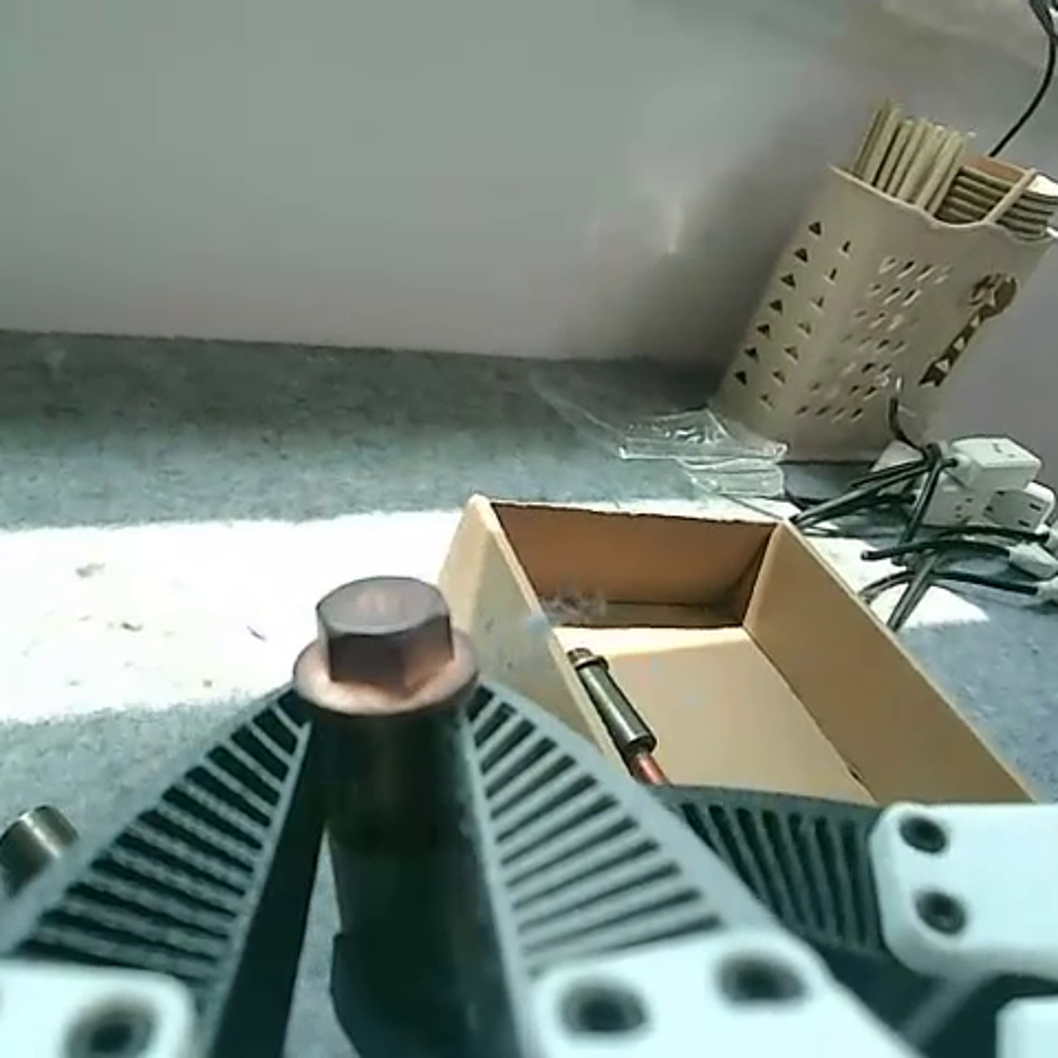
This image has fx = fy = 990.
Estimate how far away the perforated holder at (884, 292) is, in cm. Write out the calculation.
Physical span ≈ 16.7 cm
Edge pixels: (793, 454), (934, 220)
Span in pixels = √((934 − 793)² + (454 − 220)²) = 273 px
Distance from the camera = focal length × physical span ÷ span in pixels = 990 × 16.7 ÷ 273 = 60.6 cm
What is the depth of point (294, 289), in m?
0.599
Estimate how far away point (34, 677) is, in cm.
34.2
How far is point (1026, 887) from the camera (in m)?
0.117
